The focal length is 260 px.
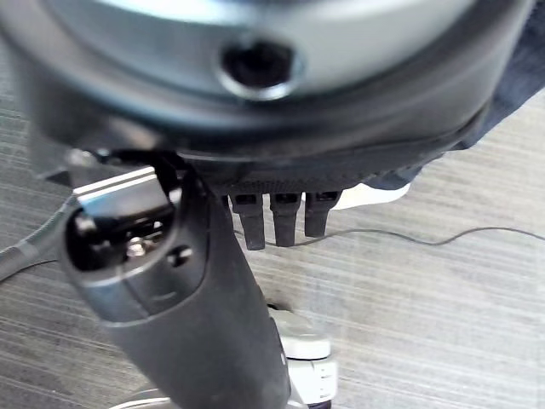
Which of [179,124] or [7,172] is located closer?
[179,124]

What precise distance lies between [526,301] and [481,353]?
15.8 centimetres

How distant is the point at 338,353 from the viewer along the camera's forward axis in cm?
49.1

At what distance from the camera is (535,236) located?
582mm

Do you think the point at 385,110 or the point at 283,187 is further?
the point at 283,187

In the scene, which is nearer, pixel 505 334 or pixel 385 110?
pixel 385 110

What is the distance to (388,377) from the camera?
19.12 inches

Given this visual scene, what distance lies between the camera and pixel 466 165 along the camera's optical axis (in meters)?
0.627

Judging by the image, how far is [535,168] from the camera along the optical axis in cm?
63.6

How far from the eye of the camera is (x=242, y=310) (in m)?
0.076

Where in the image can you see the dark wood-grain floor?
(425, 298)

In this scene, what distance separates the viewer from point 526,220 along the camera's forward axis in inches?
23.32

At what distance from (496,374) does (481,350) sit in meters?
0.053

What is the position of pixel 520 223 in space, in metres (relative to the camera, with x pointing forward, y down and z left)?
(0.589, 0.022, -0.577)

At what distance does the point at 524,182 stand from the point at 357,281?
19.78 inches

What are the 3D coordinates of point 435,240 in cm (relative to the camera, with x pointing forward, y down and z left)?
(56.3, 5.9, -35.9)

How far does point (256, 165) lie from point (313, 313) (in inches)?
19.53

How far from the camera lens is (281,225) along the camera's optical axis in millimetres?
150
